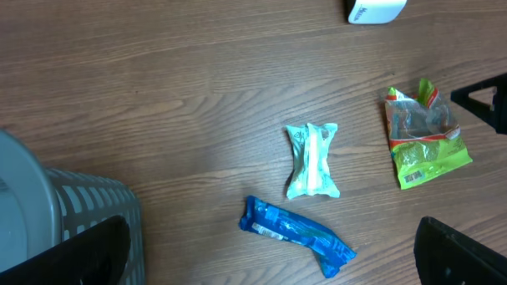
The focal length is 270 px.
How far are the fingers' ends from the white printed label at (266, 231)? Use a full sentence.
The gap between the jaw tips and the white printed label at (266, 231) is about 324 millimeters.
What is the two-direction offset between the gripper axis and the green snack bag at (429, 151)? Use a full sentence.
Aligning the claw with the green snack bag at (429, 151) in the gripper's own frame takes 267 millimeters right and 149 millimeters down.
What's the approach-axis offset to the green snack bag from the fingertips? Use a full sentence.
For the fingertips to be even with the green snack bag, the arm must advance 320 millimeters.
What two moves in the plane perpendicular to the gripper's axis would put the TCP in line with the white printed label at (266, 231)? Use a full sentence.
The in-plane displacement from the gripper axis to the white printed label at (266, 231) amounts to 4 millimeters left and 233 millimeters down.
